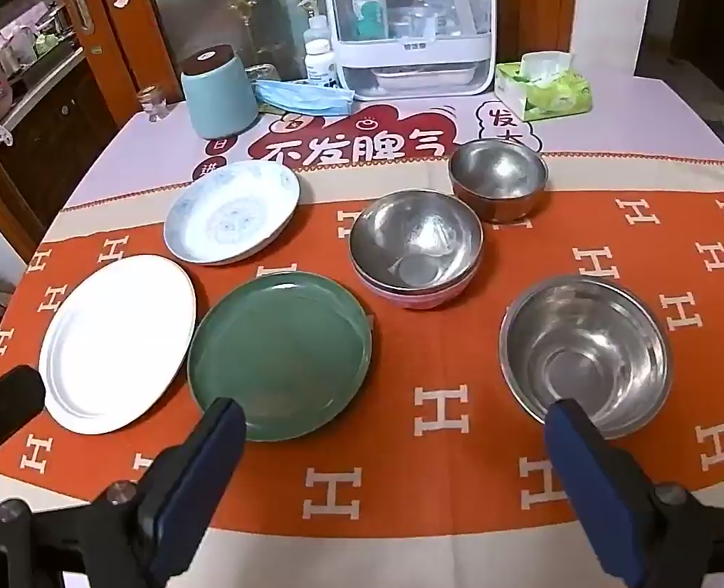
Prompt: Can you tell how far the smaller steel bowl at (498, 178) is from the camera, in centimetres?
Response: Close to 46.6 cm.

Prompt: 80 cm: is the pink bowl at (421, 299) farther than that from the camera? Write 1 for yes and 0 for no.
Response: 0

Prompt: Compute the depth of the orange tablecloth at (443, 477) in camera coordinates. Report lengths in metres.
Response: The camera is 0.318 m from the orange tablecloth at (443, 477).

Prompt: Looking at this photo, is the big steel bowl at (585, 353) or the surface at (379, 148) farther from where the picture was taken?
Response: the surface at (379, 148)

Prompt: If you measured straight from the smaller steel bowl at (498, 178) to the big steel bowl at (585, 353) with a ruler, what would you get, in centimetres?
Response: Roughly 22.2 cm.

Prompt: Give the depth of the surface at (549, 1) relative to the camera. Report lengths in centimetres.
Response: Roughly 59.2 cm.

